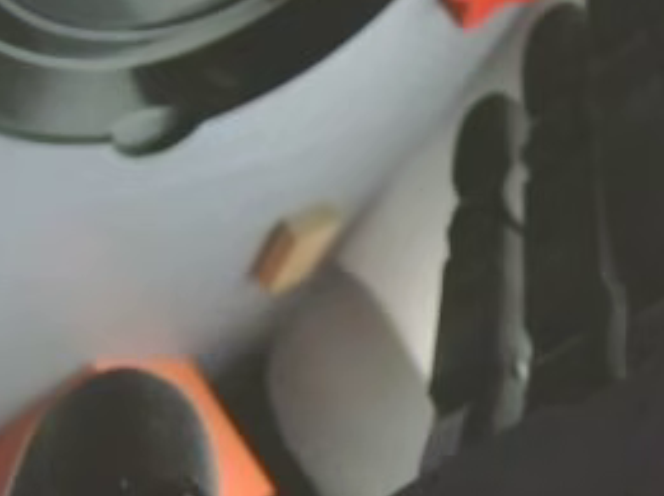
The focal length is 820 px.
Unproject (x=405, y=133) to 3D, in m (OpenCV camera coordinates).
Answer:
(0.036, -0.056, 0.403)

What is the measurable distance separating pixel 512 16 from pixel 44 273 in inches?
8.50

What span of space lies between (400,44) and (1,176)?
146 mm

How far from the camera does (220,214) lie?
368mm

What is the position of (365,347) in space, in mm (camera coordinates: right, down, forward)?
(20, 60, 508)

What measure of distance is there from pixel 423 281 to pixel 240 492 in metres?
0.151

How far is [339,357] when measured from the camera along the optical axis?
523 mm

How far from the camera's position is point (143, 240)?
35.1 centimetres

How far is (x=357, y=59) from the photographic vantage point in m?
0.318

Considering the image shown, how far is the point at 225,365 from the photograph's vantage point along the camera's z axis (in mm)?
561

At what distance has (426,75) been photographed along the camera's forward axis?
1.183 ft

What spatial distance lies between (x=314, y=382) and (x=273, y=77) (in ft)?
1.032

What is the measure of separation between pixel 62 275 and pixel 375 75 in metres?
0.141

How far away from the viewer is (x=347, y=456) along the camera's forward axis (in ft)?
1.759

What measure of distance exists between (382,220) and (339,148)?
99 millimetres

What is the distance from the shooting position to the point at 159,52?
0.798 feet

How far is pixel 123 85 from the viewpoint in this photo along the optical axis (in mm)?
238

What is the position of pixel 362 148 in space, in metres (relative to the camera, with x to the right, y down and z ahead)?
(0.015, -0.046, 0.391)
